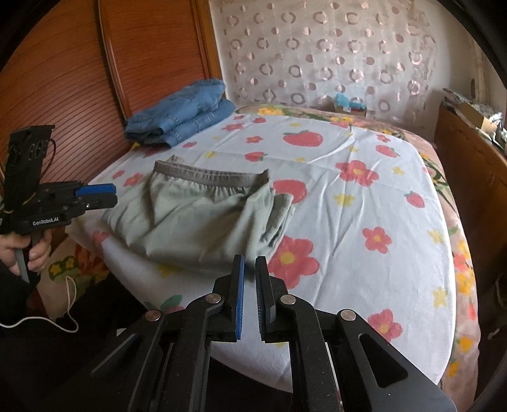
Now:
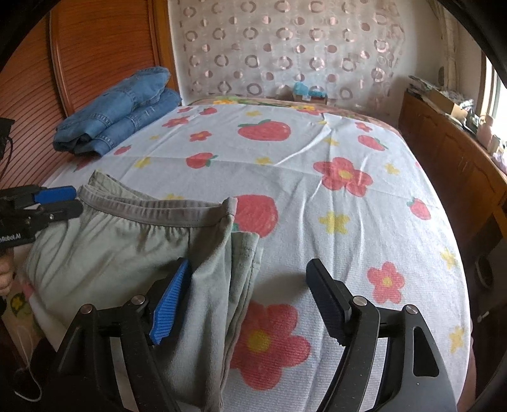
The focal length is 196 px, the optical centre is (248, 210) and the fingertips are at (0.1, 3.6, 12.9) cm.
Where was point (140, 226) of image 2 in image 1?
[207, 187]
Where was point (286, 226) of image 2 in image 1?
[311, 198]
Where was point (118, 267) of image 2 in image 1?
[192, 210]
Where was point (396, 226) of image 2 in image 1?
[391, 207]
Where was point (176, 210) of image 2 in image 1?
[233, 176]
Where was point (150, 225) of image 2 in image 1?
[215, 186]
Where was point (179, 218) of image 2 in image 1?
[235, 181]
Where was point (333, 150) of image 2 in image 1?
[353, 155]
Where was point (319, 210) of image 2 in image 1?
[334, 191]
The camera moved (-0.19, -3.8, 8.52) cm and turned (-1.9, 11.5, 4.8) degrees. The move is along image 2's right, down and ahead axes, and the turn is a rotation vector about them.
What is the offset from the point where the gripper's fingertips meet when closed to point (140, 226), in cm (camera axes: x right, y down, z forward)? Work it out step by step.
Match in image 1: (207, 187)
Lens distortion: too large to triangulate
Depth ≈ 13.4 cm
Right of the camera ≈ -8.3 cm
Down from the camera ≈ 1.3 cm
Offset = (right, down, depth) - fingertips = (-8.3, 1.3, 13.4) - (0.1, 3.6, 12.9) = (-8.4, -2.3, 0.5) cm
Between the fingers? no
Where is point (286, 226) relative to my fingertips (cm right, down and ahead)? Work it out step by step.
Match in image 1: (311, 198)
Lens distortion: too large to triangulate
Depth ≈ 14.8 cm
Right of the camera = (x - centre x) × depth / focal length = (286 - 248) × 14.8 / 196 = 2.9 cm
Down from the camera = (y - centre y) × depth / focal length = (226 - 210) × 14.8 / 196 = 1.2 cm
Offset = (right, down, depth) - fingertips = (2.9, 1.2, 14.8) - (0.1, 3.6, 12.9) = (2.8, -2.4, 1.9) cm
Between the fingers? no
